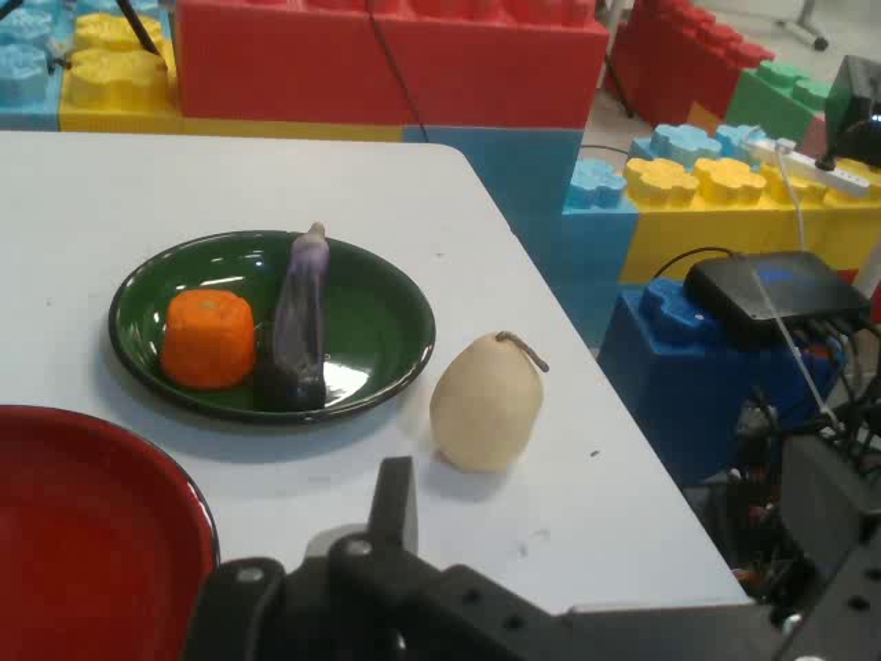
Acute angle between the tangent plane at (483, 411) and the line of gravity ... 23°
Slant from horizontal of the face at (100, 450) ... 52°
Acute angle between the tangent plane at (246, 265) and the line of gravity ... 48°
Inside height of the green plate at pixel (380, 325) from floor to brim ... 3 cm
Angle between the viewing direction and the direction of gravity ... 54°
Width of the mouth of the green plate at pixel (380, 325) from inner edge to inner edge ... 22 cm
